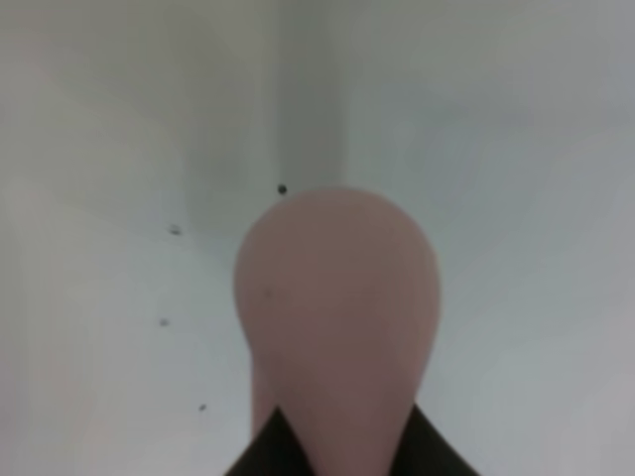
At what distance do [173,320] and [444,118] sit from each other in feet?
0.346

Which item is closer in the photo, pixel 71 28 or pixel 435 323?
pixel 71 28

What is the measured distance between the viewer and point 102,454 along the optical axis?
21.6 cm

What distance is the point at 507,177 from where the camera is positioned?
0.180m

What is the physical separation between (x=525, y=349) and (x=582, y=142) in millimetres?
72

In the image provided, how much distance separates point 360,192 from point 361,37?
44mm

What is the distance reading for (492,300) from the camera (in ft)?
0.648

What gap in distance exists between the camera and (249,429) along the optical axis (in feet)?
0.693

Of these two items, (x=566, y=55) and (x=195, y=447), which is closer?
(x=566, y=55)

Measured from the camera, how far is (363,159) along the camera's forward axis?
17.6 centimetres

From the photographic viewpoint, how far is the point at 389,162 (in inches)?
6.96

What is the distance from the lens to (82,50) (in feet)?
0.526

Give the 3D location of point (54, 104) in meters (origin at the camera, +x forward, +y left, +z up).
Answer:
(0.166, 0.072, 0.037)

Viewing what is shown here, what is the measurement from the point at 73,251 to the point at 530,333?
149 millimetres

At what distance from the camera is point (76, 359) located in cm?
20.1

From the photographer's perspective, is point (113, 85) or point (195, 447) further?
point (195, 447)

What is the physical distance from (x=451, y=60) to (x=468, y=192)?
0.129ft

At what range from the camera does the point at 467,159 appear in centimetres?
17.7

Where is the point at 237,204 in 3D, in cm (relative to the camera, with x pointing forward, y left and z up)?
(18.0, 2.5, 1.0)

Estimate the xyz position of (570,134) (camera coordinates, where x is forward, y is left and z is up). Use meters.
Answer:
(0.176, -0.072, 0.030)

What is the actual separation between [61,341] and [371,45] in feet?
0.441
